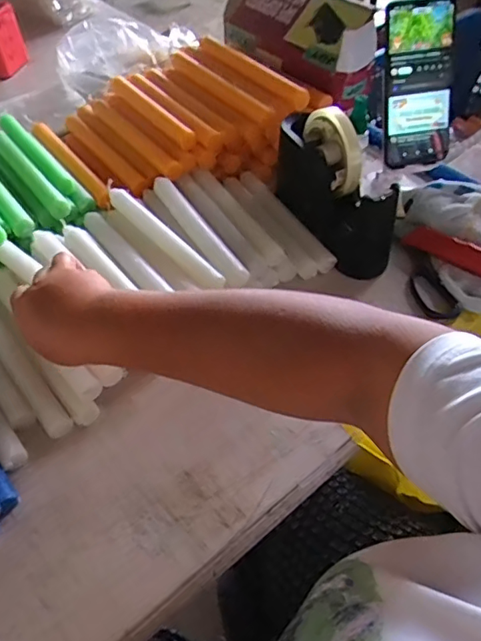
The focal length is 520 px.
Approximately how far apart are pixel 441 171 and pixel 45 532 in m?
0.61

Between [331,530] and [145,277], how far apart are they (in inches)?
13.12

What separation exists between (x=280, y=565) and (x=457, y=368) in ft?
1.30

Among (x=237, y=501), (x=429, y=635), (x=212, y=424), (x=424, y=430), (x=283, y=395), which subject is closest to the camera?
(x=429, y=635)

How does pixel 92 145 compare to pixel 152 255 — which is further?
pixel 92 145

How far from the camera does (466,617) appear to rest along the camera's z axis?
0.21m

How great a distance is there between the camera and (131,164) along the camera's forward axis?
0.67 metres

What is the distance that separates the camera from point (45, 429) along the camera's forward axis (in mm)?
458

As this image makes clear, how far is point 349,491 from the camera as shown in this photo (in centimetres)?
59.2

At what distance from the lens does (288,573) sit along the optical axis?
574 mm

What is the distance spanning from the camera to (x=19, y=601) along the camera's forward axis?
1.237 ft

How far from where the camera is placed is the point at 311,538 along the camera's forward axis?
56.4 centimetres

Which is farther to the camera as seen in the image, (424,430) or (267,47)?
(267,47)

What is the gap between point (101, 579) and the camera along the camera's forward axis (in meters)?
0.39

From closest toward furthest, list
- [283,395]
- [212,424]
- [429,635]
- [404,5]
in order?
[429,635] → [283,395] → [212,424] → [404,5]

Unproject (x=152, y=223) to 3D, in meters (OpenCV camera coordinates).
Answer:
(-0.094, -0.103, 0.563)

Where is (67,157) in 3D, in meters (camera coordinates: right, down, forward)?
(-0.227, -0.213, 0.691)

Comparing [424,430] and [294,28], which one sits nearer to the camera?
[424,430]

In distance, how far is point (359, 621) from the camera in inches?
10.17

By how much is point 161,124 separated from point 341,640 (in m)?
0.59

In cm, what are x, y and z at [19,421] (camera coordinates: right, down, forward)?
(-19.5, 8.9, 45.9)

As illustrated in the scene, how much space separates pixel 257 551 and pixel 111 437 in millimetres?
264

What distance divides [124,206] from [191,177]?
10.7cm
